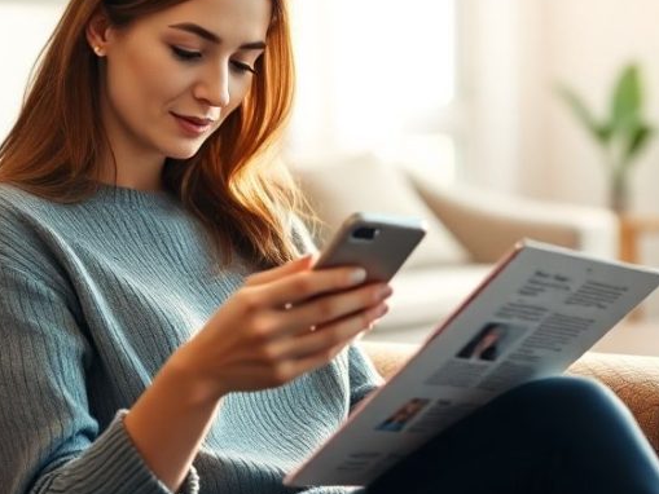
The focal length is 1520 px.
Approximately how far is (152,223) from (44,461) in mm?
350

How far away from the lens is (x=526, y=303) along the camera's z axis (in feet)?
3.85

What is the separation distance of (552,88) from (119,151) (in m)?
4.13

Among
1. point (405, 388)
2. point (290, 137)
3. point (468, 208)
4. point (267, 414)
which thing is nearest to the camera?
point (405, 388)

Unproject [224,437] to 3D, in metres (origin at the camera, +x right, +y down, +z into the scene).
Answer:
(-0.10, 0.18, 1.40)

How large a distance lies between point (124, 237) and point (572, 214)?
2905 millimetres

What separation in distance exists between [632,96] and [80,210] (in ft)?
12.5

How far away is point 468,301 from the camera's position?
1.11m

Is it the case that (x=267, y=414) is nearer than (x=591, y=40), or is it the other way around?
(x=267, y=414)

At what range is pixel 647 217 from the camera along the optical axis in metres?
5.11

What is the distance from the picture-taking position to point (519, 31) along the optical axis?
5.45 m

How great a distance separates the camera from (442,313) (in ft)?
11.9

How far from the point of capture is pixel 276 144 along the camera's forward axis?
1.70 metres

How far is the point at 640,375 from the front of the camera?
1660mm

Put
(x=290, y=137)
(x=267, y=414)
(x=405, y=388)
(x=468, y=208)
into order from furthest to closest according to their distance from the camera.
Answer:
(x=290, y=137) > (x=468, y=208) > (x=267, y=414) > (x=405, y=388)

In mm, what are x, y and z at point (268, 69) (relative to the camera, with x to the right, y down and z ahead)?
(-65, -190, 1618)

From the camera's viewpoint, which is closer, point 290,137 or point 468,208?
point 468,208

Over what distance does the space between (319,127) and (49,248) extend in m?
4.08

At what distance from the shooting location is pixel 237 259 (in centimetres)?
160

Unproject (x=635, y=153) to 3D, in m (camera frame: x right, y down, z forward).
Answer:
(1.01, -0.31, 5.04)

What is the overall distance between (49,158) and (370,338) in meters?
1.97

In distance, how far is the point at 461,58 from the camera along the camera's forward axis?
5542mm

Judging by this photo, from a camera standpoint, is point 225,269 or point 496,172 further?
point 496,172
